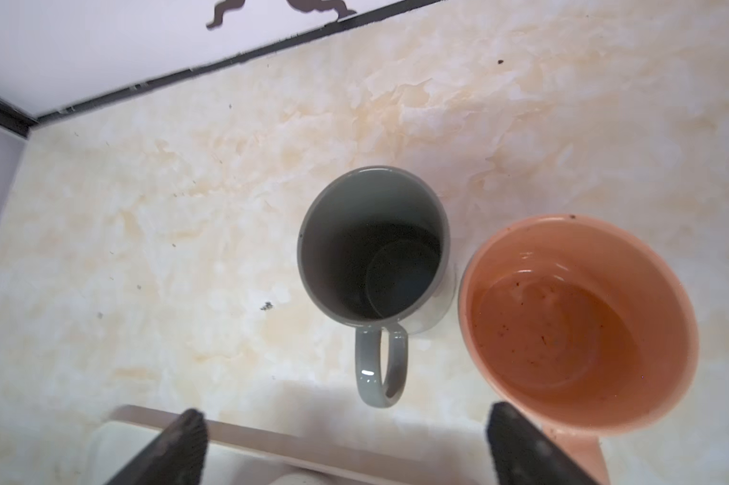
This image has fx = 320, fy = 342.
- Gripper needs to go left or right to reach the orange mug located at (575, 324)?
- right
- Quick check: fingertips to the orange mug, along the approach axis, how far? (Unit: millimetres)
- 101 millimetres
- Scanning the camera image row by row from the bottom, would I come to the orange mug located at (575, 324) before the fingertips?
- no
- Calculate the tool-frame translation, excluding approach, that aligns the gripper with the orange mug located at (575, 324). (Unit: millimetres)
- right 153 millimetres, down 54 millimetres
